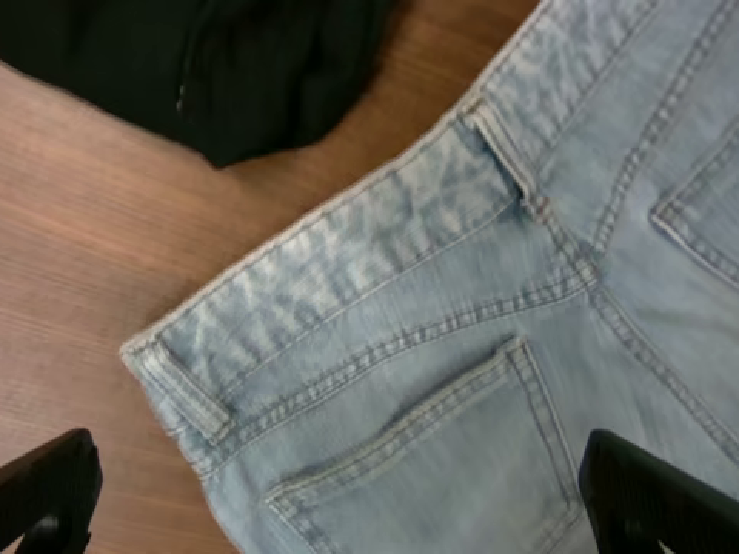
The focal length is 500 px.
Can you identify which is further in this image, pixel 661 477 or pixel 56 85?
pixel 56 85

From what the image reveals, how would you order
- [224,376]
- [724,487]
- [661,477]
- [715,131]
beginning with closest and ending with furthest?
[661,477] < [224,376] < [715,131] < [724,487]

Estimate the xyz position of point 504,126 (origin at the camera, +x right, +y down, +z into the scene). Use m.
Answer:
(0.055, -0.062, 0.209)

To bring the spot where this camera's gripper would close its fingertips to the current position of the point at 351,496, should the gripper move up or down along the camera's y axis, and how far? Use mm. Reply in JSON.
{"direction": "down", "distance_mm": 68}

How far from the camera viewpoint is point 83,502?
0.287 feet

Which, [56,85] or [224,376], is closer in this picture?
[56,85]

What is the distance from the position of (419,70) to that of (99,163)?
0.13 meters

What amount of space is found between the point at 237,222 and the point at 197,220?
0.02 metres

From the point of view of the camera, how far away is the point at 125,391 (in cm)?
20.1

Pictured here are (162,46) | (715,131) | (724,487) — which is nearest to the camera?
(162,46)

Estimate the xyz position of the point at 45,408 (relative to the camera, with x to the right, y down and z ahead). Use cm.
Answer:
(-13.3, 5.4, 19.6)

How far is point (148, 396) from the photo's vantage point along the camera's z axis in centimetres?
19.7

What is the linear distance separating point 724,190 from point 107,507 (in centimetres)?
31.2

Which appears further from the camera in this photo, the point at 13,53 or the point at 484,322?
the point at 484,322

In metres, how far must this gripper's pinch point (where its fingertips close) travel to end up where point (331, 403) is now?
0.13

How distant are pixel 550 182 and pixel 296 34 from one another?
123 mm

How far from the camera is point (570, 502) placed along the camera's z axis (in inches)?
10.11

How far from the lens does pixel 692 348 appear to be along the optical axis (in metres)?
0.25

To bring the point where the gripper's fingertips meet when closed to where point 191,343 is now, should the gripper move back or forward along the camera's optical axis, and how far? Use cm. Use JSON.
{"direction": "forward", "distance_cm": 10.2}

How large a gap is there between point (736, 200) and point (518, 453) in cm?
15.6

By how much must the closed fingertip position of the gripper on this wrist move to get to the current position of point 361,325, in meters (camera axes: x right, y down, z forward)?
(0.002, -0.013, 0.121)

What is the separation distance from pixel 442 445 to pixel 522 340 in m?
0.06

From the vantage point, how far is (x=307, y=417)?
8.64 inches

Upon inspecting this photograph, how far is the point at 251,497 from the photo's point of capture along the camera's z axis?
0.729 ft

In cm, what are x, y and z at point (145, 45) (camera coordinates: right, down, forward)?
(-6.8, -7.1, 14.9)

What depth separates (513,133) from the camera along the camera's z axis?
21.1 cm

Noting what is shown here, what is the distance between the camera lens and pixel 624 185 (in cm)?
22.6
